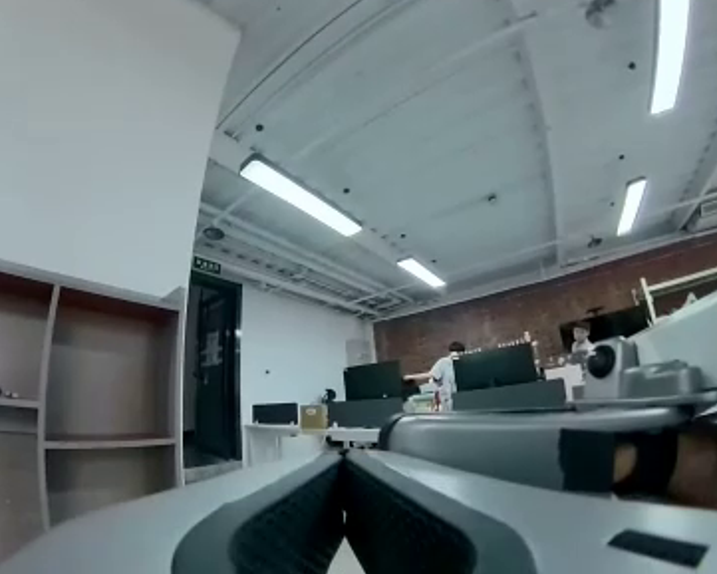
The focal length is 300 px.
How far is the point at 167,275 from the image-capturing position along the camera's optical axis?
0.718 metres

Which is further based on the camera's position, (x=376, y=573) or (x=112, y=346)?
(x=112, y=346)

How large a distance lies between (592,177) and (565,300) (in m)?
2.040

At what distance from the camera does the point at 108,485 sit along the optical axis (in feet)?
1.380

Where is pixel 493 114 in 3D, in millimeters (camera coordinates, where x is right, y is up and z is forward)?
(1035, 1338, 2066)

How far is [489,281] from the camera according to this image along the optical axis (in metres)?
4.606

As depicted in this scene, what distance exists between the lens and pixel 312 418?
9.000ft

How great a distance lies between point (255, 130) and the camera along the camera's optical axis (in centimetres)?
201.4

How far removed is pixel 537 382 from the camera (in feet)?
5.886

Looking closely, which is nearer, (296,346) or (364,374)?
(364,374)

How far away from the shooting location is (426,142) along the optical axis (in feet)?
7.605

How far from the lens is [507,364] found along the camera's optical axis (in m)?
1.997

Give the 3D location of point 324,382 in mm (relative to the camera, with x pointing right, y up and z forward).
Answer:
(-516, -1466, 4418)

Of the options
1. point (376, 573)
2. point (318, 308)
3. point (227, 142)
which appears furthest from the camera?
point (318, 308)

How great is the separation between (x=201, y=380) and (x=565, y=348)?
16.319 ft

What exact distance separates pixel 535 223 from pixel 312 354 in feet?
11.792

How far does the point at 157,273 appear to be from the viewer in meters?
0.696

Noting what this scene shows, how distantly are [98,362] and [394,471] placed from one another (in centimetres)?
70.4

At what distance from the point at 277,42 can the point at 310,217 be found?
5.708 ft

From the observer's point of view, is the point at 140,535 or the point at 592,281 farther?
the point at 592,281

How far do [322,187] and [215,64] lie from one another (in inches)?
64.74

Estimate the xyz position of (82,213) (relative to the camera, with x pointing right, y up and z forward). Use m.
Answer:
(-0.661, 0.195, 0.558)

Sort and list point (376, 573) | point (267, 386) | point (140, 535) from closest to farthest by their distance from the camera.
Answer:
point (140, 535) → point (376, 573) → point (267, 386)
